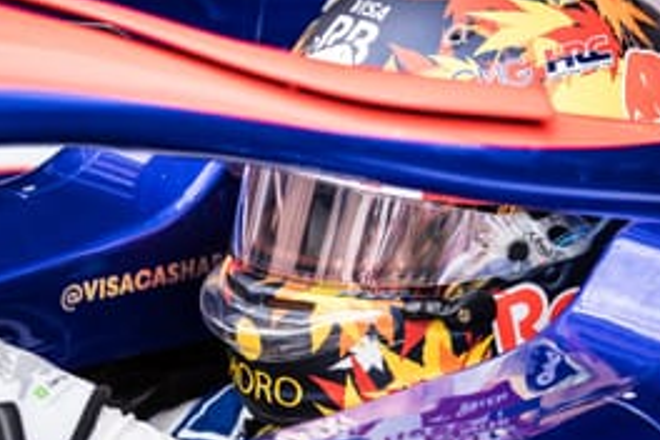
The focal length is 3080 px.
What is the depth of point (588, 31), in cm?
175.7
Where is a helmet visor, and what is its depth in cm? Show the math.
Position in the image: (388, 236)
Edges: (236, 223), (586, 248)
Apparent span = sqrt((586 - 236)^2 + (248 - 223)^2) = 351 px
Actual span: about 19.6 cm
Depth = focal length * actual span / apparent span = 3080 * 19.6 / 351 = 172.0 cm
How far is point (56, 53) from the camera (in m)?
1.42
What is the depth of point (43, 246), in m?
1.89
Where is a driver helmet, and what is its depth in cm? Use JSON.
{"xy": [411, 248], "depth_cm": 171.4}
